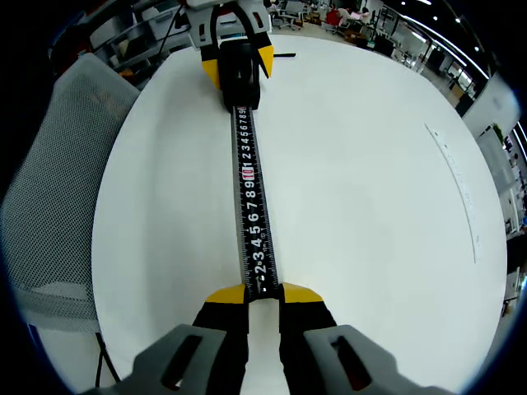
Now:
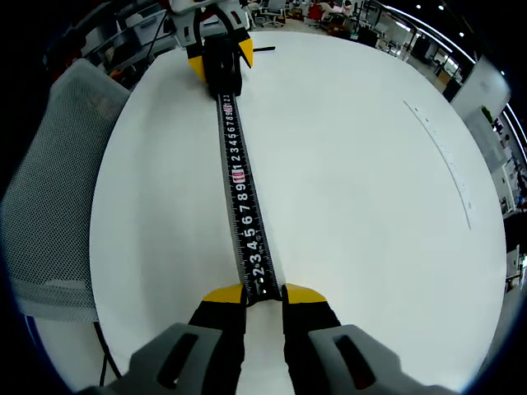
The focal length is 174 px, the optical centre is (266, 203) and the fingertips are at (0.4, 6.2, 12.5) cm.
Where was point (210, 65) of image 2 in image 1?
[226, 73]
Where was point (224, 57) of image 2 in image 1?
[242, 66]
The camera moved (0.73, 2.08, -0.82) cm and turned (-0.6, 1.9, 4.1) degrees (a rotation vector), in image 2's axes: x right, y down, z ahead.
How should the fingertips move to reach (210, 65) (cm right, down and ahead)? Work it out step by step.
Match in image 1: (226, 73)
Lens distortion: too large to triangulate
Depth by eye ≈ 16.0 cm
Right of the camera ≈ -7.1 cm
Down from the camera ≈ -17.5 cm
Offset = (right, down, depth) - fingertips = (-7.1, -17.5, 16.0) - (0.4, 6.2, 12.5) = (-7.5, -23.7, 3.5) cm
If I closed now, would that point be between the fingertips? no
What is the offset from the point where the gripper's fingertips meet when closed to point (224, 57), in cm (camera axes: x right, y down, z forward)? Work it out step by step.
Match in image 1: (242, 66)
Lens distortion: too large to triangulate
Depth by eye ≈ 15.0 cm
Right of the camera ≈ -5.1 cm
Down from the camera ≈ -17.7 cm
Offset = (right, down, depth) - fingertips = (-5.1, -17.7, 15.0) - (0.4, 6.2, 12.5) = (-5.5, -23.9, 2.5) cm
If I closed now, would that point be between the fingertips? no
